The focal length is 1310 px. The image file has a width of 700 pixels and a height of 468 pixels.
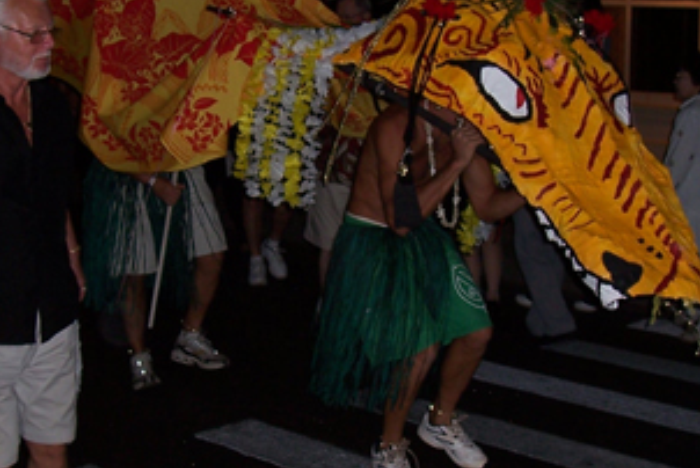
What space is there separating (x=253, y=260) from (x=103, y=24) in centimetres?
342

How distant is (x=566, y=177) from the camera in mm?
5077

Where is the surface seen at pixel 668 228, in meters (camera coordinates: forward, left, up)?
(5.05, -1.22, 0.02)

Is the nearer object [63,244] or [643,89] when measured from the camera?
[63,244]

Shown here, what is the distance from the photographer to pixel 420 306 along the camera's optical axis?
5.45 m

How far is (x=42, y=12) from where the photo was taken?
13.6 ft

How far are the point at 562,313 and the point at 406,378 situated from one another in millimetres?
2999

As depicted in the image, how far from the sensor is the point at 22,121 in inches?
164

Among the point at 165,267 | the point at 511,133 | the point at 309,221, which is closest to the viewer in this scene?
the point at 511,133

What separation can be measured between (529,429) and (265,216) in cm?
474

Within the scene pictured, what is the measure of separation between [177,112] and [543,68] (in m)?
1.72

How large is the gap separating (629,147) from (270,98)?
1.66 meters

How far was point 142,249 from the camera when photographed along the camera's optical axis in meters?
6.85

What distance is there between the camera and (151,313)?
22.8ft

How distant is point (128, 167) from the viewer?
6.38 metres

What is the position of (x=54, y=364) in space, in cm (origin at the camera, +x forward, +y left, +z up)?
(427, 97, -43)

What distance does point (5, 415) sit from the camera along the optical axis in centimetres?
423

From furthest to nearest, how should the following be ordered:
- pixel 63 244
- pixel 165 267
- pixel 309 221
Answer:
pixel 309 221 > pixel 165 267 > pixel 63 244

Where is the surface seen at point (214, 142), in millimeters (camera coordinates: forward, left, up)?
(5990, 620, 418)

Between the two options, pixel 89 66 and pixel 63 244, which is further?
pixel 89 66

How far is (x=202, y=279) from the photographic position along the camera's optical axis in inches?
282

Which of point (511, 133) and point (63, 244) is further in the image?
point (511, 133)

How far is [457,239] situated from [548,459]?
1260mm
